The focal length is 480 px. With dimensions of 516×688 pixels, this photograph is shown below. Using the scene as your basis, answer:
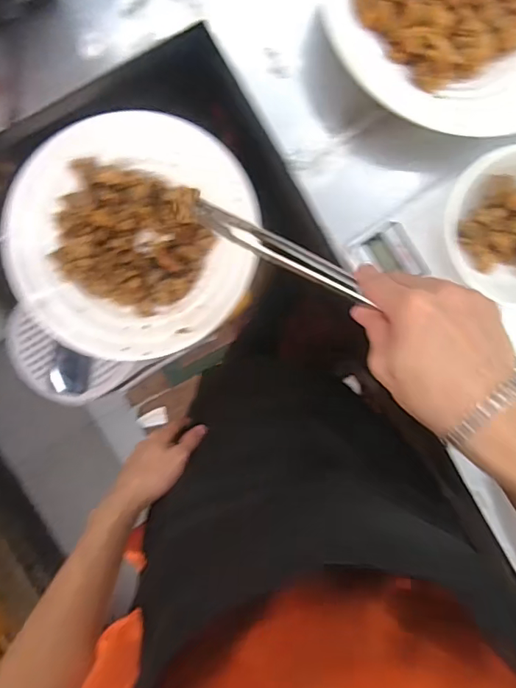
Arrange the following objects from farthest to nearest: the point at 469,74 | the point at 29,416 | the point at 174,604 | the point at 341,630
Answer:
the point at 29,416 > the point at 469,74 > the point at 174,604 > the point at 341,630

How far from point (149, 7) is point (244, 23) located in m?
0.101

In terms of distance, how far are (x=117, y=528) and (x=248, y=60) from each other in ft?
1.640

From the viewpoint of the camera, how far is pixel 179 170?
594 mm

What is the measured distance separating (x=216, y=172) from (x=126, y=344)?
24.0 cm

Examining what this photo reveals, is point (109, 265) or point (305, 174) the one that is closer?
point (305, 174)

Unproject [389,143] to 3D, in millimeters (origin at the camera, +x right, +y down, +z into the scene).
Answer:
(144, -222, 496)

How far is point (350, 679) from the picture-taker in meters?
0.240

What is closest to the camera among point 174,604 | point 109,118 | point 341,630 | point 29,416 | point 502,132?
point 341,630

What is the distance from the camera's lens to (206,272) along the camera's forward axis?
2.050 feet

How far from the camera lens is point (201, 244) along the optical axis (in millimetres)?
624

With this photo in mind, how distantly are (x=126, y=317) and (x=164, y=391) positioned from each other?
3.084 feet

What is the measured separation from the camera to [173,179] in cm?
61.2

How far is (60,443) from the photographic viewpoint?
1577 mm

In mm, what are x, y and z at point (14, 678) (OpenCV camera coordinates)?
(-182, 249, 417)

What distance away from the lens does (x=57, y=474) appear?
5.230 feet

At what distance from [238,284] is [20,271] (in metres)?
0.265

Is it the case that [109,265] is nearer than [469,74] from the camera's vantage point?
No

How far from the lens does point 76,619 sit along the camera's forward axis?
1.499 feet

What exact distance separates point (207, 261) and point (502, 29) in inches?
16.92

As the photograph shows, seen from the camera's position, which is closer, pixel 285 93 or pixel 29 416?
pixel 285 93

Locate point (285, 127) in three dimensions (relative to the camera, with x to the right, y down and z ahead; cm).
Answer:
(3.0, -23.6, 49.5)

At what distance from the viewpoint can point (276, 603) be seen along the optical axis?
0.311 meters
